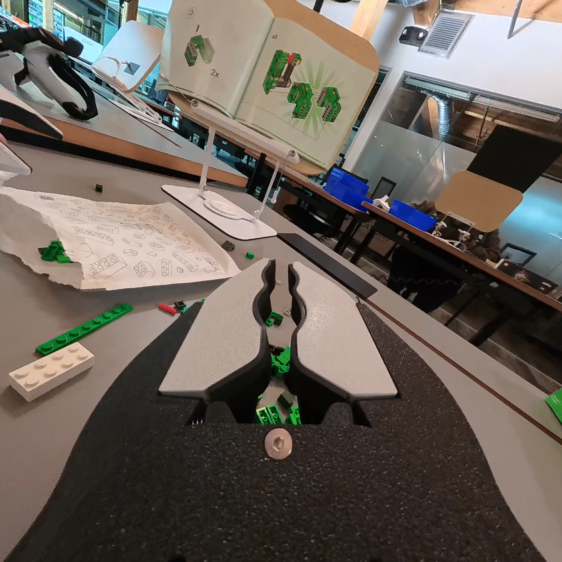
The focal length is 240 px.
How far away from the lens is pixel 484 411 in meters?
0.308

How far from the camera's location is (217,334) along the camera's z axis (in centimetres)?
8.0

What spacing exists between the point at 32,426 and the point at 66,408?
14 mm

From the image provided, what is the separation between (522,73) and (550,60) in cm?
20.4

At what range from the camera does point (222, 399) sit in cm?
6.4

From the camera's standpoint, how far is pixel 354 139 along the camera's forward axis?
3.640 metres

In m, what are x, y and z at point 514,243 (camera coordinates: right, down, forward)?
(2.847, -0.455, 2.872)

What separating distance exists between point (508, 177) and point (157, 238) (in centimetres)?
164.5

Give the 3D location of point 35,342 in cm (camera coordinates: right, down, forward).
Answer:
(-15.7, 3.9, 15.1)

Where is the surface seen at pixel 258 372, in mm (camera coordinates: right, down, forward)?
(-7, 27, 69)

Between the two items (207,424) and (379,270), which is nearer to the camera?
(207,424)

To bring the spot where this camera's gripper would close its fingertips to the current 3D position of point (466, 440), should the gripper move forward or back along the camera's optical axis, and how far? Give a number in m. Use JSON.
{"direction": "back", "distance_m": 0.089}

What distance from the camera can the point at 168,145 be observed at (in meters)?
0.637

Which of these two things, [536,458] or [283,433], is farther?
[536,458]

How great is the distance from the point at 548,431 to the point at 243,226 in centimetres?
58.0

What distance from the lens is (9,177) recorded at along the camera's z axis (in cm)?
25.0

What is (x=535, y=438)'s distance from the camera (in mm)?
306

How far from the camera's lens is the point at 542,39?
2.446m

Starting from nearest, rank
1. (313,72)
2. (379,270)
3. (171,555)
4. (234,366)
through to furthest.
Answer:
(171,555), (234,366), (313,72), (379,270)

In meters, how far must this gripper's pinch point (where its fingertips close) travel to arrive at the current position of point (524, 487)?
0.324

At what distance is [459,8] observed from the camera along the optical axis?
8.985 feet

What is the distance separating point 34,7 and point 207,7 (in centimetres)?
676.7

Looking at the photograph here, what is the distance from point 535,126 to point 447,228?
8.598 ft

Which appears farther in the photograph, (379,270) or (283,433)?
(379,270)

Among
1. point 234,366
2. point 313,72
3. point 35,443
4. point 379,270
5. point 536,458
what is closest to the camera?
point 234,366

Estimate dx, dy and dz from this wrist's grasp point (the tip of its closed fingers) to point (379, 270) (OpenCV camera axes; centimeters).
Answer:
(152.2, -14.7, 351.2)

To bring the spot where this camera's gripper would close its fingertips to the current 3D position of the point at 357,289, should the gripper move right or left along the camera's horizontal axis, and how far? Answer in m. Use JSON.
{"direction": "right", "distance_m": 0.156}
